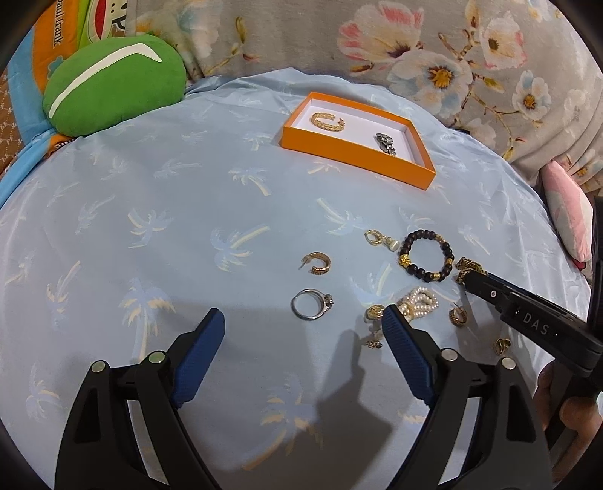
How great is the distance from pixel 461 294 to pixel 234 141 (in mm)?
308

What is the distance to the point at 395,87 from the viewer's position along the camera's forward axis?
43.7cm

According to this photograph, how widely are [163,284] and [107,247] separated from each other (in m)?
0.068

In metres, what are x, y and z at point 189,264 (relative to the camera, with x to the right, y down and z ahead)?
(-0.076, 0.013, 0.143)

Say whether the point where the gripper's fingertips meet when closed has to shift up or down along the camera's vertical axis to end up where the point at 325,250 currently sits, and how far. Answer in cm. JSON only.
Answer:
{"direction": "up", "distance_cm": 3.0}

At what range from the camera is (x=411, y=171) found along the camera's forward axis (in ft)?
0.857

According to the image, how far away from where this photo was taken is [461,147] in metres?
0.407

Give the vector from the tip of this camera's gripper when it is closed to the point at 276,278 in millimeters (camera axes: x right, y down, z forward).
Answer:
(-16, -13, 18)

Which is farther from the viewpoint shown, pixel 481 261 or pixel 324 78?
pixel 324 78

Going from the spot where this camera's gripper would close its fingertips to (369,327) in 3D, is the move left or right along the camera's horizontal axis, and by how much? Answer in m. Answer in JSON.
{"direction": "right", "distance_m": 0.043}

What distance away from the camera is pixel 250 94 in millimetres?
385

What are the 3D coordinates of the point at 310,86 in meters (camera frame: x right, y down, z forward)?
(0.018, -0.327, 0.398)

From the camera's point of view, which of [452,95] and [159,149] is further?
[452,95]

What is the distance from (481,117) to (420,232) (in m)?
0.559

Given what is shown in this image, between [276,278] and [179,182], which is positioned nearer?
[276,278]

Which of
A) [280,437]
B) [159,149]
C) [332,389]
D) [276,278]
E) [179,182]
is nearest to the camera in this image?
[280,437]

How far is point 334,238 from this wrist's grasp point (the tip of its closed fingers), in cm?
7.2

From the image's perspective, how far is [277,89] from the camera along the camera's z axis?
16.17 inches

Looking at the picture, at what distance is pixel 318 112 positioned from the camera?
362mm

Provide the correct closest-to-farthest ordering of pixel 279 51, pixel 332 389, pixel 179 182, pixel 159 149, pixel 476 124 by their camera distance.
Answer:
pixel 332 389 → pixel 179 182 → pixel 159 149 → pixel 279 51 → pixel 476 124

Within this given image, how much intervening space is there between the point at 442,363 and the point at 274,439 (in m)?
0.085

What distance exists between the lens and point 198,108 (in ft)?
1.063

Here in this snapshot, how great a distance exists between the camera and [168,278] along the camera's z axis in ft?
0.434

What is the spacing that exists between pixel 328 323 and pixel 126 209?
0.194 meters

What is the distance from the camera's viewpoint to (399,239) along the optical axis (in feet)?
0.647

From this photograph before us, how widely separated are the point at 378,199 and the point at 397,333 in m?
0.169

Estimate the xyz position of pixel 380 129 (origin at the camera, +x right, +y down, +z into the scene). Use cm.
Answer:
(15.0, -21.9, 38.5)
